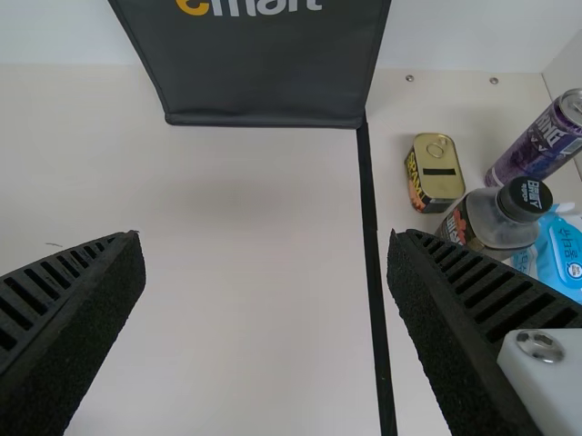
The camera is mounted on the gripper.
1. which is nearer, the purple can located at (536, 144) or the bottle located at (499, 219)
the bottle
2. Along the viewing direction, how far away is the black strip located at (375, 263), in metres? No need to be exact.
0.46 metres
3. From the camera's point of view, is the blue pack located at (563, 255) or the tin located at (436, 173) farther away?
the tin
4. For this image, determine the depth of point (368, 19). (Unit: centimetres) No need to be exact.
39 centimetres
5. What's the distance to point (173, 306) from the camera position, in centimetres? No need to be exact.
43 centimetres
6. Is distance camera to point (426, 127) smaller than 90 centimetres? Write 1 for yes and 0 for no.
1
